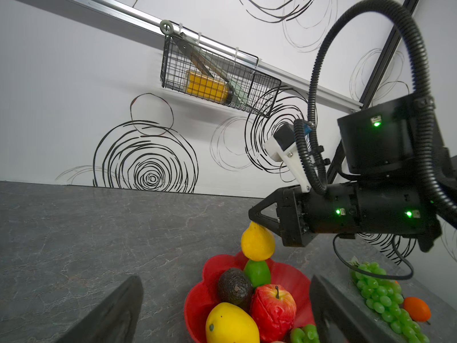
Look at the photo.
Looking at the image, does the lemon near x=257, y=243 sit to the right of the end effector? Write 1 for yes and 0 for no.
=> 1
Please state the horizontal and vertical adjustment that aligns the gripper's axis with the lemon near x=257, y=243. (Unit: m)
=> 0.052 metres right and 0.139 metres down.
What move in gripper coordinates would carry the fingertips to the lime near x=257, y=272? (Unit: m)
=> 0.058 metres right, 0.209 metres down and 0.169 metres forward.
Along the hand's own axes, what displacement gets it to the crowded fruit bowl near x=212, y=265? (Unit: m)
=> 0.024 metres left, 0.203 metres down and 0.179 metres forward.
